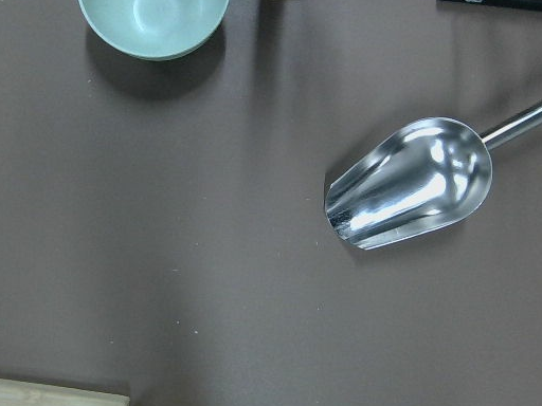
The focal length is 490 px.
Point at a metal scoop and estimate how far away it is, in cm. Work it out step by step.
Location: (426, 178)
Edges: (437, 117), (468, 214)
Size in the image = √((468 - 437)² + (214 - 117)²) = 102 px
Physical size ≈ 9.1 cm
Distance = focal length × physical size / size in the image = 490 × 9.1 / 102 = 43.7 cm
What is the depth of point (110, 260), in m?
0.466
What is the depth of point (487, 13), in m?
0.487
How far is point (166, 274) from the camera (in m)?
0.466
